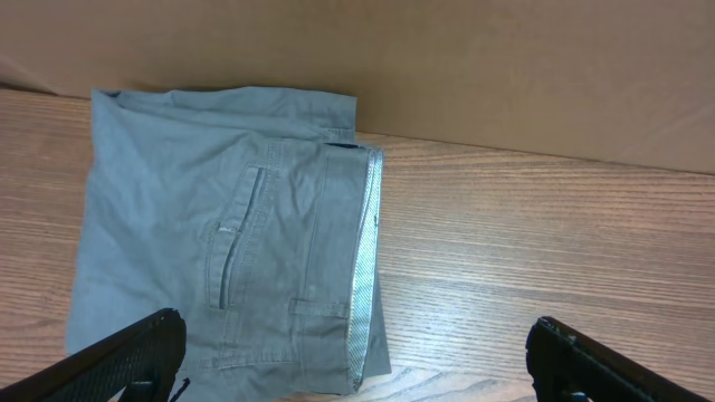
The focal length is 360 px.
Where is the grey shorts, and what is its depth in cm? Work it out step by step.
Pixel: (231, 204)
Opposite edges: (79, 249), (377, 240)
Size in pixels = sqrt((377 - 79)^2 + (249 - 240)^2) = 298 px
Real size: about 25.3 cm
Distance = focal length * real size / size in pixels = 360 * 25.3 / 298 = 30.6 cm
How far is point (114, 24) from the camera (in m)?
0.30
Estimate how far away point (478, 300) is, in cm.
38.2
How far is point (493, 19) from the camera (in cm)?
24.9
